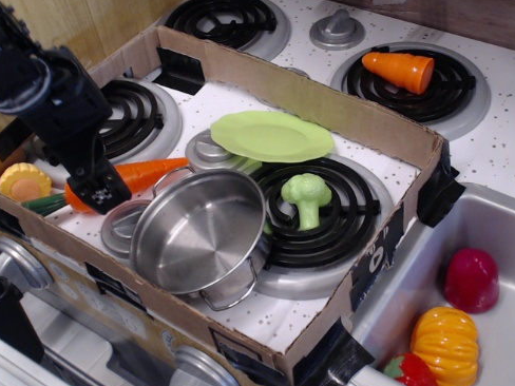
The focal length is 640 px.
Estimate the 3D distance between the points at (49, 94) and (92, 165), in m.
0.057
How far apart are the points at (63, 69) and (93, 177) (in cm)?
7.1
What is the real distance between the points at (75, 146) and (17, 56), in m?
0.072
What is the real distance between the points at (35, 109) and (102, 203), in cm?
9.1
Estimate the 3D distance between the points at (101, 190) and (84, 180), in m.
0.019
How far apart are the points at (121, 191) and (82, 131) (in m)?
0.050
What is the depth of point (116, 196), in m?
0.453
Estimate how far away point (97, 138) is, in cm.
49.0
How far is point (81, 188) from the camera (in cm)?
41.4
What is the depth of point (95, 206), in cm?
43.8
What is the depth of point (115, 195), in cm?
45.2
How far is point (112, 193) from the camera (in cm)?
44.8
